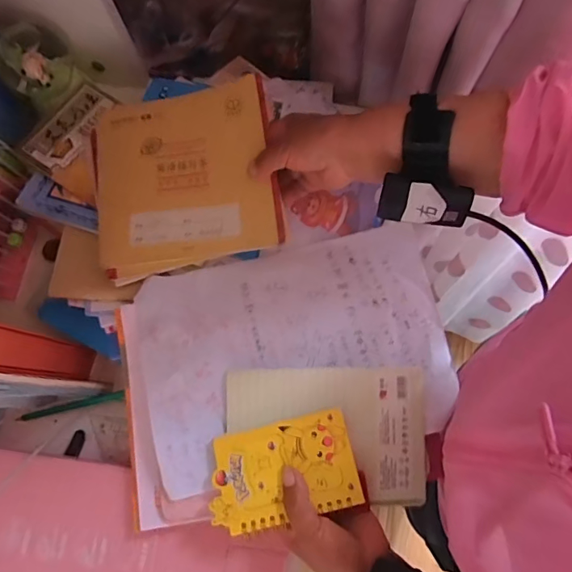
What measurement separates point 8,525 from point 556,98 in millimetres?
574

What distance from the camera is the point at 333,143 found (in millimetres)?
387

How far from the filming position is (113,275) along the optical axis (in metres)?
0.459

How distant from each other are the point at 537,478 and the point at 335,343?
0.244 metres

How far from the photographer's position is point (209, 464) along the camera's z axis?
16.67 inches

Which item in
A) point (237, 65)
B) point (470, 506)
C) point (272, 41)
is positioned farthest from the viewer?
point (272, 41)

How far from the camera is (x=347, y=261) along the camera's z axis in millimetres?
478

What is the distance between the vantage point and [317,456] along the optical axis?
1.346 feet

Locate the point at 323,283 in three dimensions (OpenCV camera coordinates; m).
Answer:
(0.038, -0.002, 0.470)

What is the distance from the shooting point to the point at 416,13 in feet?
1.327

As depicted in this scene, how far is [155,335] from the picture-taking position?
0.446 m

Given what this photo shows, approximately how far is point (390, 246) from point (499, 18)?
0.218 m

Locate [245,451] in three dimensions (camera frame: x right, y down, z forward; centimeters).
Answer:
(-3.7, 14.8, 41.5)

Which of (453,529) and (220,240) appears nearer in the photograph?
(453,529)

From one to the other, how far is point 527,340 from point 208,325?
0.277m

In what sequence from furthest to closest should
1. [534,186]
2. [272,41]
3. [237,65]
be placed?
[272,41], [237,65], [534,186]

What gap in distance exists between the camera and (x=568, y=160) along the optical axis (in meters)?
0.328

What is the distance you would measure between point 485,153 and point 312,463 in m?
0.295

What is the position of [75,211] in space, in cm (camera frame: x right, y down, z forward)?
(-22.4, -8.0, 49.2)

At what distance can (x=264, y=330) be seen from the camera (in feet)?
1.478

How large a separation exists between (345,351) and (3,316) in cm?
39.7

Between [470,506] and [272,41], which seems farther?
[272,41]

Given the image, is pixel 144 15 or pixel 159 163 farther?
pixel 144 15
